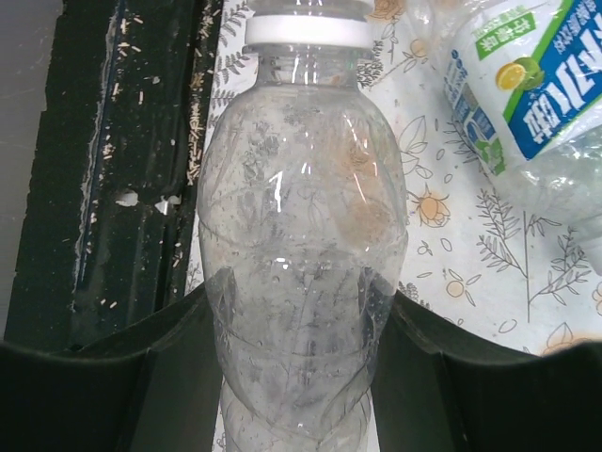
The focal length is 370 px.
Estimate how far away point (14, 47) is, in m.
0.301
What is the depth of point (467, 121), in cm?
19.6
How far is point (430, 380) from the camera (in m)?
0.068
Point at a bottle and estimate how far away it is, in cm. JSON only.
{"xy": [304, 216], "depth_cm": 8.0}
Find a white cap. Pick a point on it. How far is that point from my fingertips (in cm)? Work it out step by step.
Where the fingertips would meet: pixel (297, 277), depth: about 14.9 cm
White cap: pixel (312, 30), depth: about 8.1 cm
Forward = object depth - fingertip depth = 8.1 - 14.9 = -6.8 cm
Right of the fingertips: about 0.4 cm
Down from the fingertips: about -6.3 cm
Distance = sqrt(forward^2 + right^2 + down^2) = sqrt((-6.8)^2 + 0.4^2 + (-6.3)^2) = 9.3 cm
